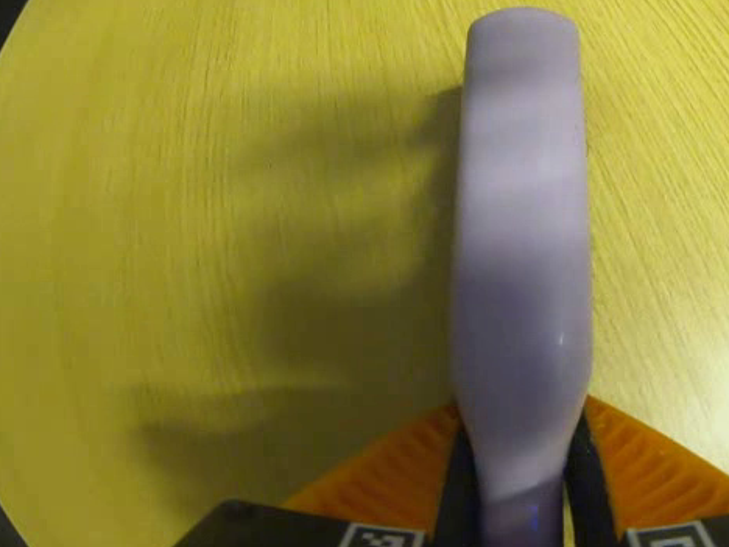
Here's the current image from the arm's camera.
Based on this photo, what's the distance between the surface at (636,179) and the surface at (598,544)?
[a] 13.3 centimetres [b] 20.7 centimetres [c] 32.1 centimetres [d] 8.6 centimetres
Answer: a
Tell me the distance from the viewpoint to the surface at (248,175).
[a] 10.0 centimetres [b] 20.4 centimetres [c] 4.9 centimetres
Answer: b
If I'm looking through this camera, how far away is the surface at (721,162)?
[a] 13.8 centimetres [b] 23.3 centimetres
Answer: a
